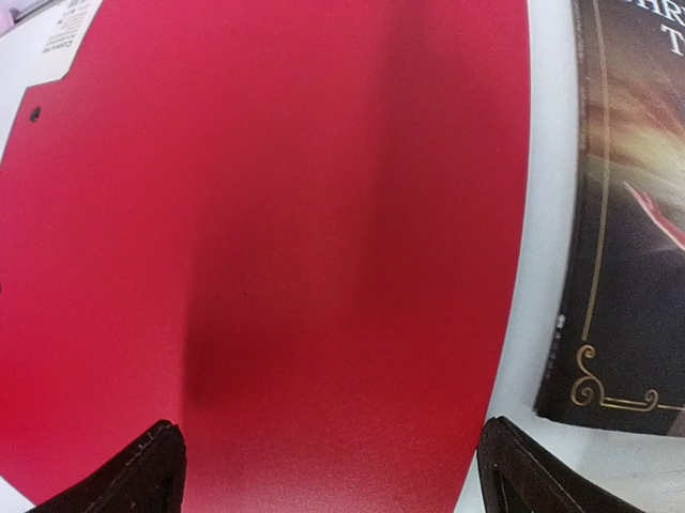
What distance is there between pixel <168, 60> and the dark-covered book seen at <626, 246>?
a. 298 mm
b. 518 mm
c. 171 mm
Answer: c.
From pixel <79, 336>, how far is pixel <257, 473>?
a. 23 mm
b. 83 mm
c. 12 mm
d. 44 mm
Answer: b.
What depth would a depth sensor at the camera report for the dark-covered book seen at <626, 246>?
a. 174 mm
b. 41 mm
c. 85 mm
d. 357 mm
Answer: c.
